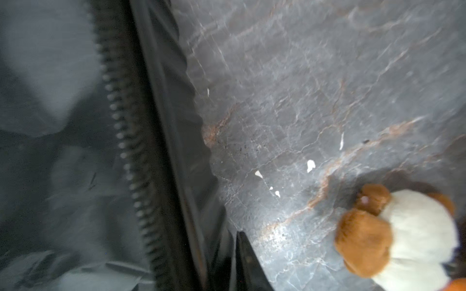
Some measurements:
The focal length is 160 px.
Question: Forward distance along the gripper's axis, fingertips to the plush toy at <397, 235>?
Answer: 14 mm

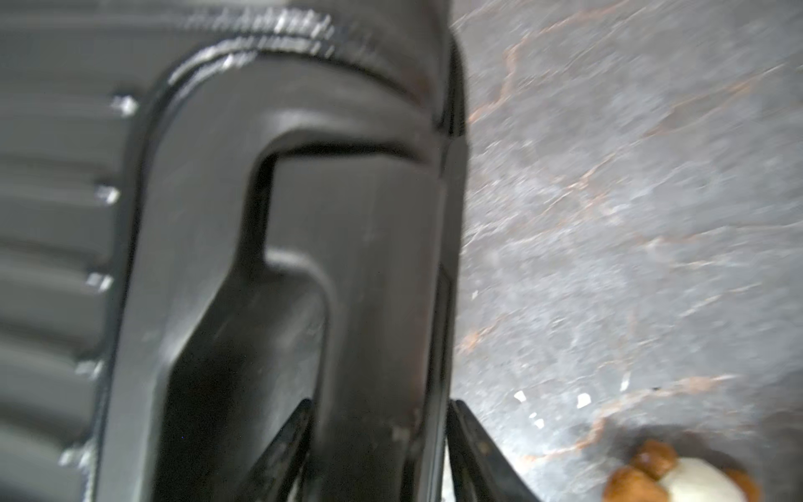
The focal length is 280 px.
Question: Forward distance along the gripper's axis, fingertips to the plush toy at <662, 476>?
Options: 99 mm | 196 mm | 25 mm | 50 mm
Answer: 50 mm

